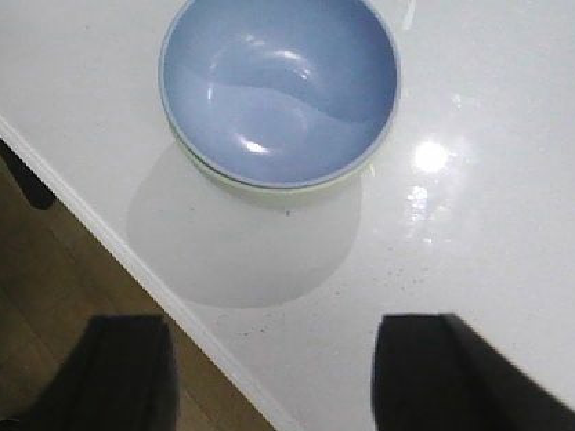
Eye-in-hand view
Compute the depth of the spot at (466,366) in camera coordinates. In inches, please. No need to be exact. Maybe 4 inches.
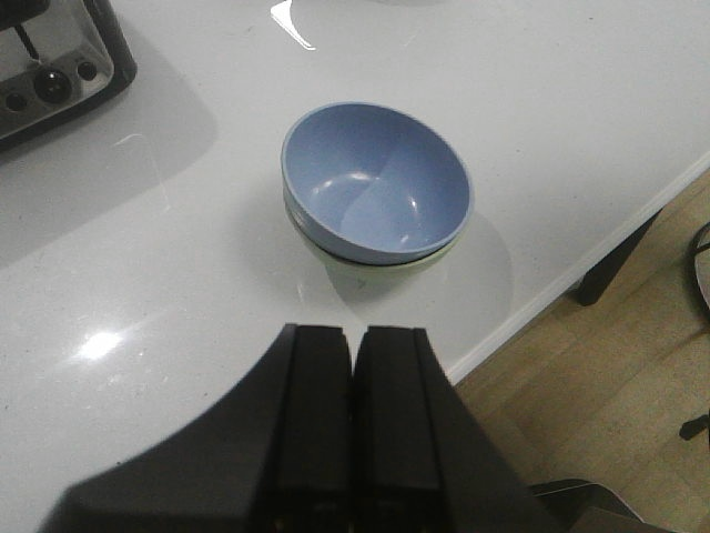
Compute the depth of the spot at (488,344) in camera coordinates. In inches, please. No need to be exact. Maybe 15 inches.
